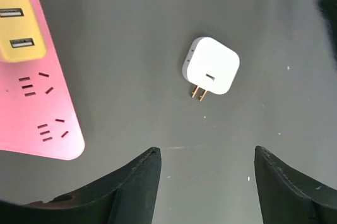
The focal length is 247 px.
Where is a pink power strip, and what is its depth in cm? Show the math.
Pixel: (38, 96)
Endpoints: (42, 9), (42, 156)
Apparent span = 156 - 9 = 147 px
Actual span ≈ 12.3 cm
Distance = focal length × actual span / apparent span = 247 × 12.3 / 147 = 20.7 cm
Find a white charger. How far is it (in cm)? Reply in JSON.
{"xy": [211, 66], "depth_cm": 29.6}
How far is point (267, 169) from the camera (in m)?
0.11
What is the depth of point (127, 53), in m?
0.26
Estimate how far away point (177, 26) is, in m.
0.28
